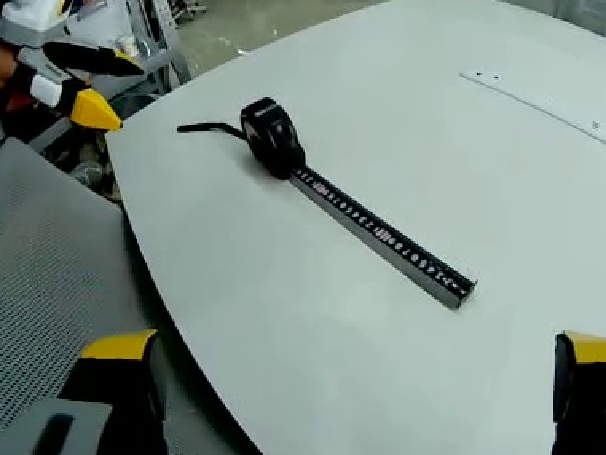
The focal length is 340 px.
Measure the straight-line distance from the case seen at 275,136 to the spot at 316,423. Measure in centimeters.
roughly 29.9 cm
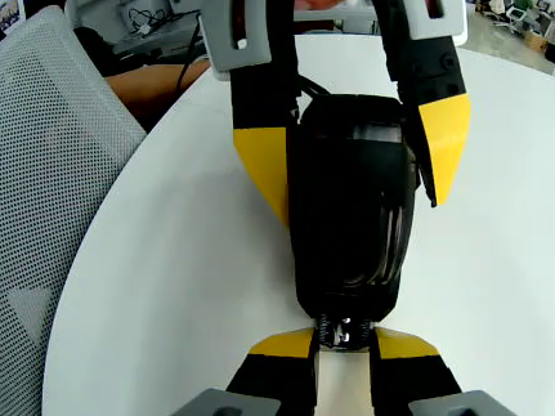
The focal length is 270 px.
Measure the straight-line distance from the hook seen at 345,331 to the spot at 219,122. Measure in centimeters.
roughly 21.4 cm
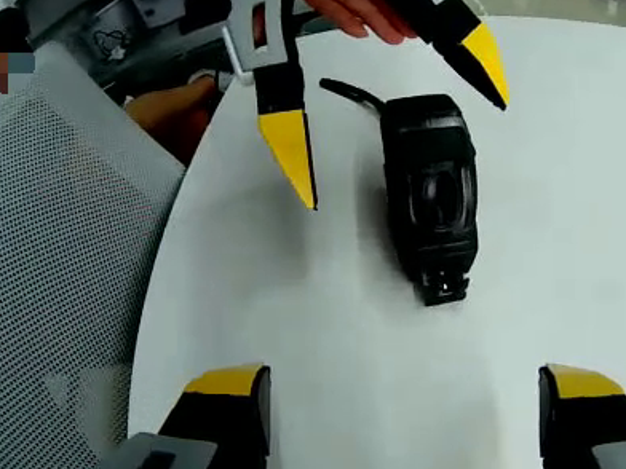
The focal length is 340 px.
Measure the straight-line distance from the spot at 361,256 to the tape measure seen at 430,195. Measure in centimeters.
roughly 7.5 cm
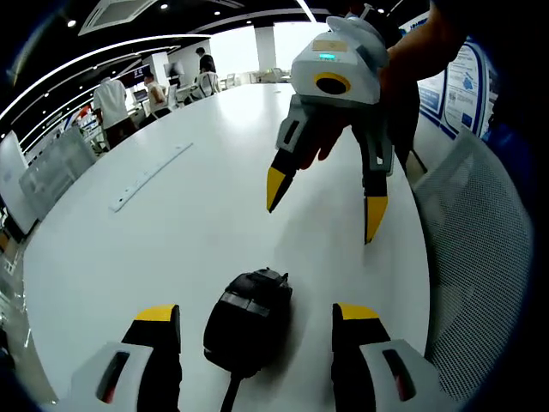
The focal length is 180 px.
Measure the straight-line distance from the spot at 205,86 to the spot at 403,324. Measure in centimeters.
roughly 411.2 cm
